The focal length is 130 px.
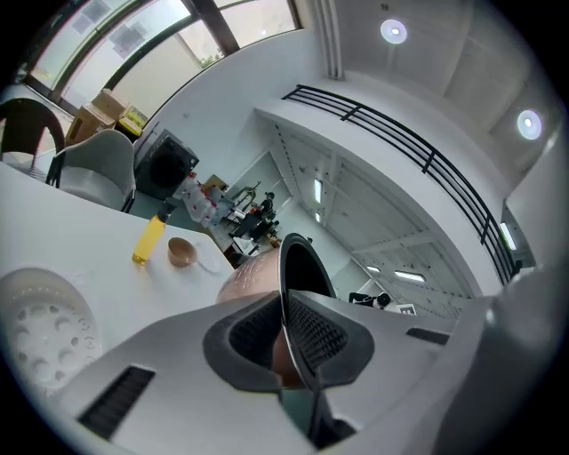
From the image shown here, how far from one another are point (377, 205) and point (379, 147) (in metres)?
1.386

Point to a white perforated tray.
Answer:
[36, 329]

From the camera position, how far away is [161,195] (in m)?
1.674

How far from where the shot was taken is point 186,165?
66.51 inches

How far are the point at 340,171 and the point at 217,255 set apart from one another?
9.868 ft

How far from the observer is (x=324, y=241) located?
6.298 meters

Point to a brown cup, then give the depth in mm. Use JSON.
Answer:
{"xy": [181, 251], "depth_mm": 417}

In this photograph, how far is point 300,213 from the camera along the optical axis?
6599mm

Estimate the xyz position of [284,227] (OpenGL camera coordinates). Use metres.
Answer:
(0.093, -0.036, -6.654)

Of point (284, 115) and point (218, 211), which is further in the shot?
point (218, 211)

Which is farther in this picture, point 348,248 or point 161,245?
point 348,248

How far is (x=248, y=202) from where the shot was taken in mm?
4415

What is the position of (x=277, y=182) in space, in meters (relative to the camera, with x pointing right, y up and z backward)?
(-0.206, 1.731, -5.202)

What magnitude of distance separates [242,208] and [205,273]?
4.158 metres

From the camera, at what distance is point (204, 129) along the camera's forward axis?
85.93 inches

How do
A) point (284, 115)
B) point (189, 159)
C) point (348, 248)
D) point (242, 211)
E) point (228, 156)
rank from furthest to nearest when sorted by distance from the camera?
point (348, 248) → point (242, 211) → point (228, 156) → point (284, 115) → point (189, 159)

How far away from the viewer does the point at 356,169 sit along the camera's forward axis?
7.565 ft

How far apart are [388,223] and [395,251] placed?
4.125ft

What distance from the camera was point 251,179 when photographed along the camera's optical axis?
4.149m
